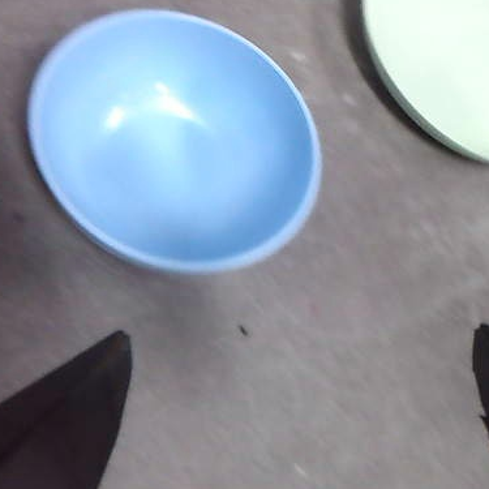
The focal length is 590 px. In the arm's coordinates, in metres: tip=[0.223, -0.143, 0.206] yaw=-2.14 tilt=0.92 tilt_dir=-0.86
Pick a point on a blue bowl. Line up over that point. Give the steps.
Blue bowl: at (174, 140)
Where the gripper would land: (165, 453)
Error right in the picture ≈ -0.017 m
Error up in the picture ≈ 0.156 m
Picture right, in the arm's axes = (cos(yaw), sin(yaw)) = (cos(-2.14), sin(-2.14)) = (-0.539, -0.842)
Picture up, in the arm's axes = (-sin(yaw), cos(yaw)) = (0.842, -0.539)
Move = error right · picture right + error up · picture up = -0.017 · (-0.539, -0.842) + 0.156 · (0.842, -0.539) = (0.141, -0.070) m
New position = tip + move = (0.223, -0.143) + (0.141, -0.070) = (0.364, -0.213) m
Distance to move = √(0.141² + (-0.070)²) = 0.157 m
Lined up already (within 0.02 m)? 0.157 ≥ 0.02, so no
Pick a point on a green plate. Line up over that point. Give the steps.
Green plate: at (472, 51)
Where the gripper would land: (165, 453)
Error right in the picture ≈ 0.207 m
Error up in the picture ≈ 0.302 m
Picture right, in the arm's axes = (cos(yaw), sin(yaw)) = (cos(-2.14), sin(-2.14)) = (-0.539, -0.842)
Picture up, in the arm's axes = (-sin(yaw), cos(yaw)) = (0.842, -0.539)
Move = error right · picture right + error up · picture up = 0.207 · (-0.539, -0.842) + 0.302 · (0.842, -0.539) = (0.143, -0.337) m
New position = tip + move = (0.223, -0.143) + (0.143, -0.337) = (0.366, -0.480) m
Distance to move = √(0.143² + (-0.337)²) = 0.366 m
Lined up already (within 0.02 m)? 0.366 ≥ 0.02, so no
